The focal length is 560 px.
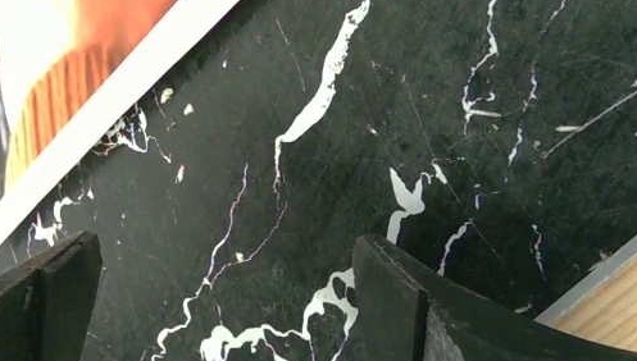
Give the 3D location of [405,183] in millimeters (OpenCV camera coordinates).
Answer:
(22, 1, 150)

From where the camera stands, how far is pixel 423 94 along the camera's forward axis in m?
0.143

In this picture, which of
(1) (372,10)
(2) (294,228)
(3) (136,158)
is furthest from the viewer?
(3) (136,158)

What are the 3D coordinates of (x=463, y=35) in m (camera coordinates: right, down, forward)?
(0.034, -0.034, 0.136)

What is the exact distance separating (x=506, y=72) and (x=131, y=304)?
0.167 meters

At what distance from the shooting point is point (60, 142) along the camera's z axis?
22.0 centimetres

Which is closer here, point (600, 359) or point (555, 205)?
point (600, 359)

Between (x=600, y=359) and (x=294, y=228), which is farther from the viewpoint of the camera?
(x=294, y=228)

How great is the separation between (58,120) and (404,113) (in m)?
0.148

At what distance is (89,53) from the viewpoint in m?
0.204

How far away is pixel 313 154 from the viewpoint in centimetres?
16.3

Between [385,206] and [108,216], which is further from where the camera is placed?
[108,216]

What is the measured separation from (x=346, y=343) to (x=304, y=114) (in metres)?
0.069

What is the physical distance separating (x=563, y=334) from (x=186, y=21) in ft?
0.462

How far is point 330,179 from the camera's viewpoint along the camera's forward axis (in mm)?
162

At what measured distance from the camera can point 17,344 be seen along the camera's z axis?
0.298 ft

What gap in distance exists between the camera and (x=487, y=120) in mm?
136

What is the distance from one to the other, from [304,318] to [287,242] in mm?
24

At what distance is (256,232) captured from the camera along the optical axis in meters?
0.180

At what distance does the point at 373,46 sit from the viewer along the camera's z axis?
14.9cm

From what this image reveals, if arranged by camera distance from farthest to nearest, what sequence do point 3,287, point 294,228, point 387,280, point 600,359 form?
point 294,228
point 387,280
point 3,287
point 600,359

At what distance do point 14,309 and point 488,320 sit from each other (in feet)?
0.256

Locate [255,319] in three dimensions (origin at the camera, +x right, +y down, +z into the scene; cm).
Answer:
(-2.2, 4.7, 18.6)
